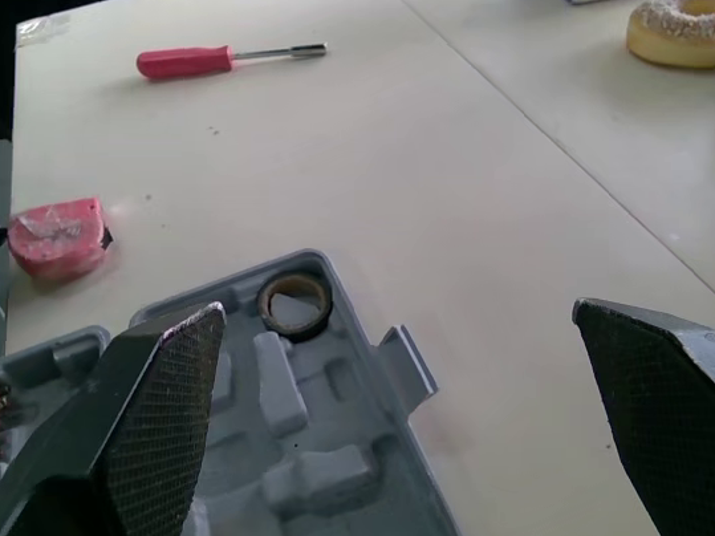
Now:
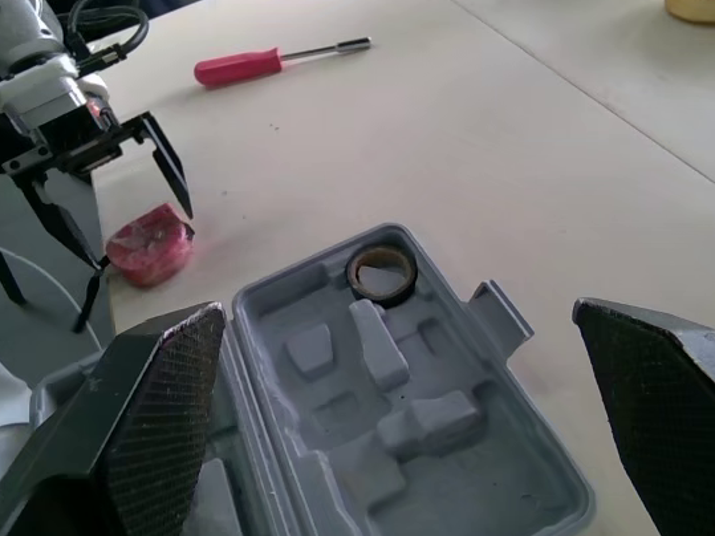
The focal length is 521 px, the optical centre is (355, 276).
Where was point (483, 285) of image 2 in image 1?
[393, 331]
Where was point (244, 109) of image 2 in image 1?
[185, 107]
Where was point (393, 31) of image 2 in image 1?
[351, 39]
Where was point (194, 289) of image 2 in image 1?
[97, 301]
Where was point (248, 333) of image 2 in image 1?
hidden
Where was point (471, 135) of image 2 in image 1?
[414, 160]
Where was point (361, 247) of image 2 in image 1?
[277, 273]
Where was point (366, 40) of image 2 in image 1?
[322, 47]
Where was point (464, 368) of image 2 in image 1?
[367, 418]
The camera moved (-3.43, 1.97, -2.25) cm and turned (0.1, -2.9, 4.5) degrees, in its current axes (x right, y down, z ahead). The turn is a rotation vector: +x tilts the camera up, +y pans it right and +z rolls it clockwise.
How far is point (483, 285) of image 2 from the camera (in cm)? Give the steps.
Same point in image 1: (393, 331)
Lens distortion: small
With the camera's turn undone = (393, 331) rotated by (-0.1, 2.9, -4.5) degrees = (424, 328)
Disparity in x = 424 − 483 = -59 px
Pixels from centre = 424 − 355 = 69 px
Depth = (focal length × move right − pixels from centre × move ahead) / disparity = (521 × (-3.43) − 69 × (-2.25)) / (-59) = (-1787.03 − (-155.25)) / (-59) = -1631.78 / (-59) = 27.7 cm
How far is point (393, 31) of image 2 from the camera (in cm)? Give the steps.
Same point in image 1: (351, 39)
Lens distortion: small
With the camera's turn undone = (351, 39) rotated by (-0.1, 2.9, -4.5) degrees = (359, 40)
Disparity in x = 359 − 393 = -34 px
Pixels from centre = 359 − 355 = 4 px
Depth = (focal length × move right − pixels from centre × move ahead) / disparity = (521 × (-3.43) − 4 × (-2.25)) / (-34) = (-1787.03 − (-9)) / (-34) = -1778.03 / (-34) = 52.3 cm
